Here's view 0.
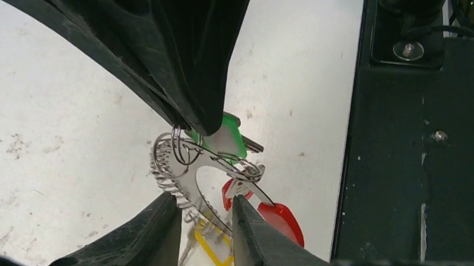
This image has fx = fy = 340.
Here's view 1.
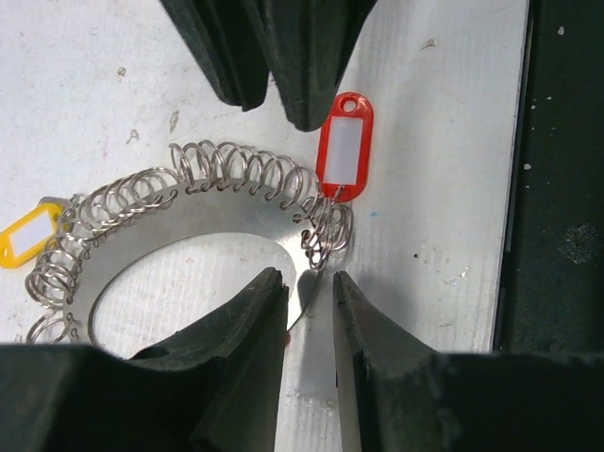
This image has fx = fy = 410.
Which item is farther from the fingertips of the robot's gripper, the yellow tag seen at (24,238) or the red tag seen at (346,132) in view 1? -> yellow tag
